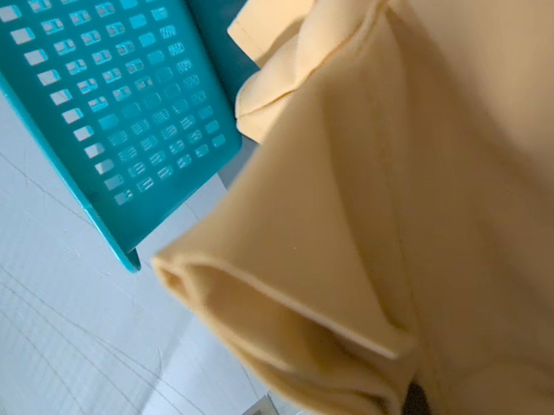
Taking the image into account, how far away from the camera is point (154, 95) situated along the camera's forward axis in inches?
11.18

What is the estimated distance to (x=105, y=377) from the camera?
645 mm

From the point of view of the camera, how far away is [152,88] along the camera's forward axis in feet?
0.93

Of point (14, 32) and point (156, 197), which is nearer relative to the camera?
point (14, 32)

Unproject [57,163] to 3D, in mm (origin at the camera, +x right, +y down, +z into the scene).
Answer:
(-110, -24, 261)

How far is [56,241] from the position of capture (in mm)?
634

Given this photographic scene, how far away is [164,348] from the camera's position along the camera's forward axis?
658 millimetres

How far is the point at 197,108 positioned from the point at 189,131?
0.051 ft

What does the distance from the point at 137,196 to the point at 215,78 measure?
0.09 m

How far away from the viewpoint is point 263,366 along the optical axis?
8.8 cm

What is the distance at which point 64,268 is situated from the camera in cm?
63.5

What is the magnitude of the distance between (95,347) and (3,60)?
477 mm

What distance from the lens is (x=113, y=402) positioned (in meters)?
0.65

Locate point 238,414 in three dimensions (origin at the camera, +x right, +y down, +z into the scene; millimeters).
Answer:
(-44, 281, 679)

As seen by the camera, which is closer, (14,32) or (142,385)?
(14,32)

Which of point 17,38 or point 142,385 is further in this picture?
point 142,385

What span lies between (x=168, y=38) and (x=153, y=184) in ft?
0.28

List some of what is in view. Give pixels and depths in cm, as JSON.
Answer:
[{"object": "teal basket", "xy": [65, 2], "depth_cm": 24.9}]
